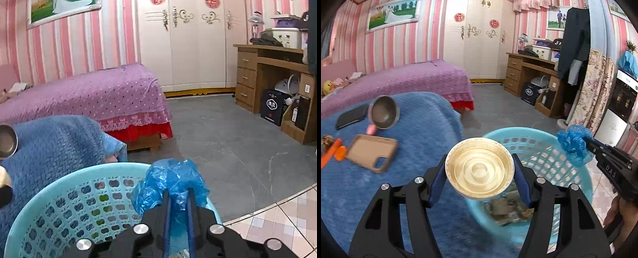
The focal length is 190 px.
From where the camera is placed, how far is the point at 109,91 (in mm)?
1020

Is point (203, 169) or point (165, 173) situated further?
point (203, 169)

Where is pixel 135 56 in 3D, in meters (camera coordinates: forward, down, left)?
(2.812, -1.159, 0.387)

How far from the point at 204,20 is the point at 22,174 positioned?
8.578ft

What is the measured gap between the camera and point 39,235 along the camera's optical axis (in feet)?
0.60

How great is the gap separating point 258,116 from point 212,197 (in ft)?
4.16

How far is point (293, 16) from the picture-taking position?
123.1 cm

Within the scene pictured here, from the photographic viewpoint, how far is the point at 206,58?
7.845 ft

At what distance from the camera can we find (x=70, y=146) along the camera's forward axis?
39.9 cm

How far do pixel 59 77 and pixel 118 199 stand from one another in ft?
10.04

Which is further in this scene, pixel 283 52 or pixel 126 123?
pixel 283 52

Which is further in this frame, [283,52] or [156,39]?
[156,39]

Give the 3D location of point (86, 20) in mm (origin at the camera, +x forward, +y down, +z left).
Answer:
(2431, -1735, 1172)

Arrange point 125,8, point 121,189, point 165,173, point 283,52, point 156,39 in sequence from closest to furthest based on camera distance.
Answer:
1. point 165,173
2. point 121,189
3. point 283,52
4. point 156,39
5. point 125,8

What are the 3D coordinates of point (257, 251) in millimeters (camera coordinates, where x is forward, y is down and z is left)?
(58, 52, -42)

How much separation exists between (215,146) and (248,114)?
0.80 metres

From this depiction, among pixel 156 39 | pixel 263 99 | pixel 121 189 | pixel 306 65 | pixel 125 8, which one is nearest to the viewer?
pixel 121 189

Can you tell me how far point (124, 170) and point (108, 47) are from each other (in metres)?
2.88

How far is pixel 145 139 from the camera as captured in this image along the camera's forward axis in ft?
3.92

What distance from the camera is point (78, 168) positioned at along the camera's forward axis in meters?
0.38

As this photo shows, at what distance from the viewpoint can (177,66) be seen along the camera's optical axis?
2388mm

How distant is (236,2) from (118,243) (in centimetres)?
302.6

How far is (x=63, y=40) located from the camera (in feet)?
8.14
